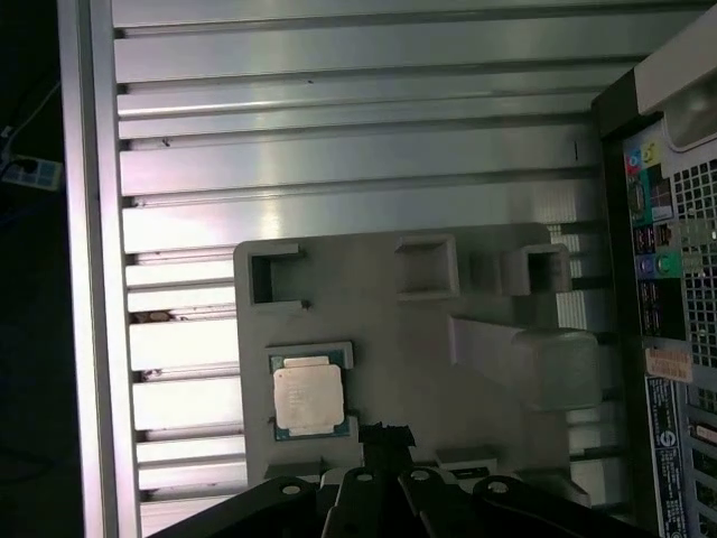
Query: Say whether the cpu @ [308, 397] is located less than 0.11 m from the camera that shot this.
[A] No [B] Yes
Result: A
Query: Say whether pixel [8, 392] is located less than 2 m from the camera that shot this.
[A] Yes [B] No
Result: A
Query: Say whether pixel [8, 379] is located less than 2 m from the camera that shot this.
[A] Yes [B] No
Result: A
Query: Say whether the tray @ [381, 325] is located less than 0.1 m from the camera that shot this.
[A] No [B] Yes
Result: A
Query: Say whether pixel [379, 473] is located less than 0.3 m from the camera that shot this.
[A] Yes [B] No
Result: A
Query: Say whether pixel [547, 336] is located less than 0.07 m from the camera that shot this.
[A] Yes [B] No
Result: B
